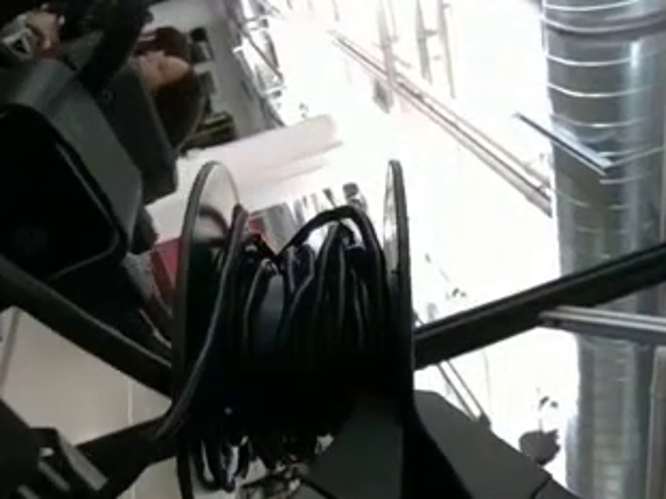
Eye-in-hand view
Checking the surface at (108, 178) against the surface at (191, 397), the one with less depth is the surface at (191, 397).
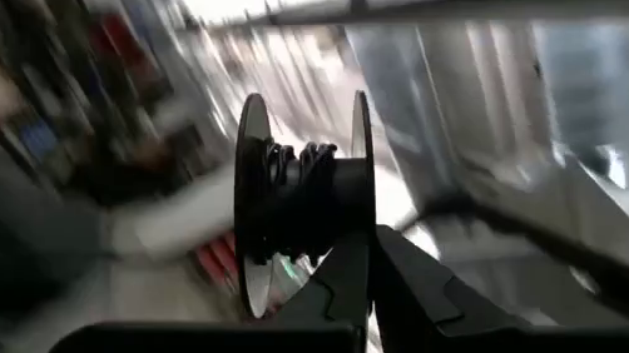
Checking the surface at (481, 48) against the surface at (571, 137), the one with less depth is the surface at (571, 137).
